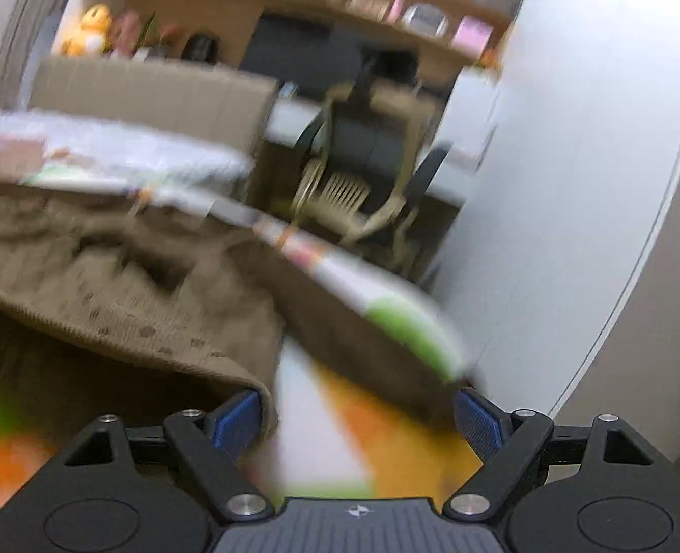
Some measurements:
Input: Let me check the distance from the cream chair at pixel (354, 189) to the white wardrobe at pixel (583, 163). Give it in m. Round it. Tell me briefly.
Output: Looks like 0.8 m.
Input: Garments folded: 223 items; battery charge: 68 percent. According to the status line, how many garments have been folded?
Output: The status line states that 223 items have been folded.
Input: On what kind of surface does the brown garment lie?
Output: The brown garment lies on a surface covered with a multicoloured patterned fabric.
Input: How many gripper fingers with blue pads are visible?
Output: Two gripper fingers
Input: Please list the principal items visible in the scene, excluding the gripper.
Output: Brown garment, patterned fabric, chair, bed, shelf, white panel, yellow toy
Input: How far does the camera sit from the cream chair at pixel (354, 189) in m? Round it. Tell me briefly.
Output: About 1.4 m from the camera.
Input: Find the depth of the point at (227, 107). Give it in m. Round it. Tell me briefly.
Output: Approximately 1.4 m.
